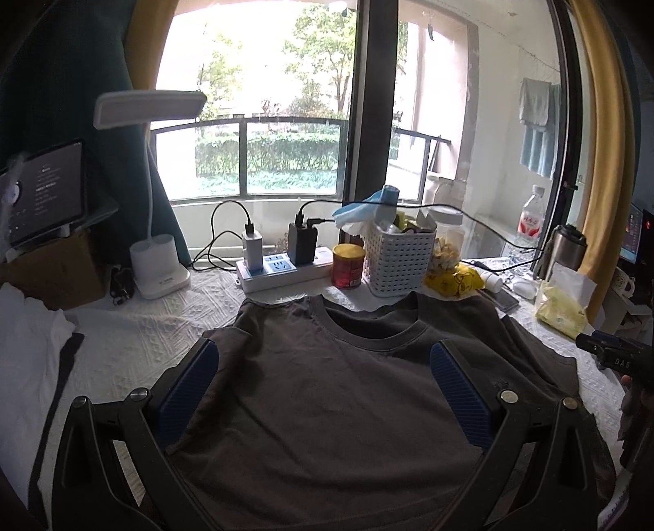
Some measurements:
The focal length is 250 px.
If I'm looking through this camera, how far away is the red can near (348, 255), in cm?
40.4 cm.
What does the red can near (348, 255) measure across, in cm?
I'd say 5.0 cm.
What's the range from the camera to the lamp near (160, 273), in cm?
That's 37.4 cm.
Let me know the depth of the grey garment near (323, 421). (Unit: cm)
Depth: 21.1 cm.
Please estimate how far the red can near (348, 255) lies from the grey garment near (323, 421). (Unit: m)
Approximately 0.259 m.
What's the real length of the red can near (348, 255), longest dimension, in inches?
About 3.0 in, I think.
